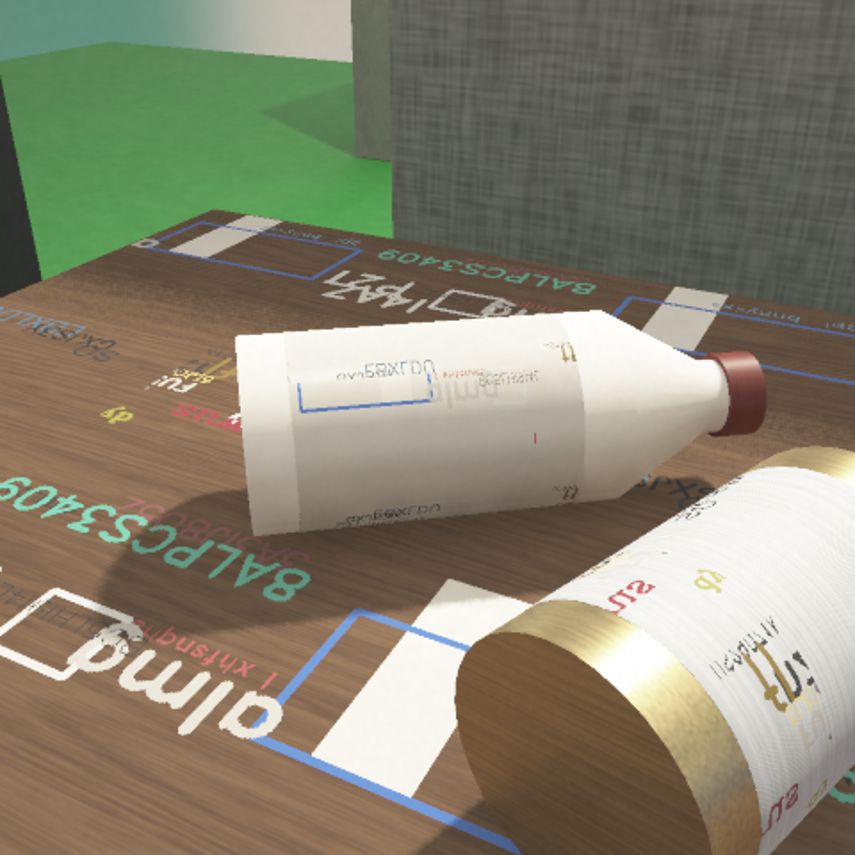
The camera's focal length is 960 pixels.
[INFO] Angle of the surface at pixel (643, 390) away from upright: 31 deg
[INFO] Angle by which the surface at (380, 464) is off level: 82 deg
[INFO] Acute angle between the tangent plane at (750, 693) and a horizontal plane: 41 deg
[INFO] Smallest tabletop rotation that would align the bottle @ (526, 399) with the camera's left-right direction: 10 deg
